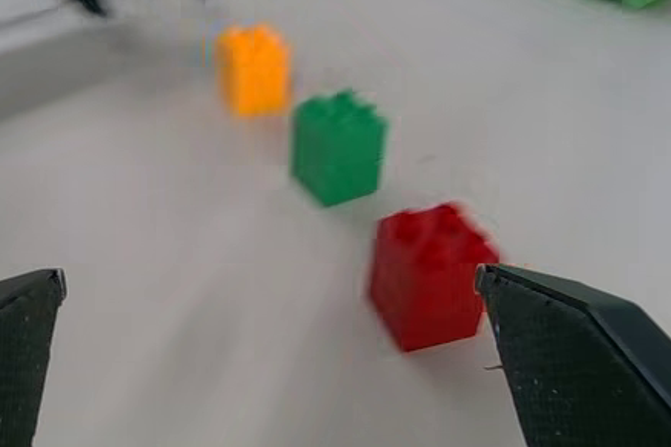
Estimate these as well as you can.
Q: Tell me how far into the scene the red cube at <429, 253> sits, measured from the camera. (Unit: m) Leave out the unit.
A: 0.195
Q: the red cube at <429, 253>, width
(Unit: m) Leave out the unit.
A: 0.048
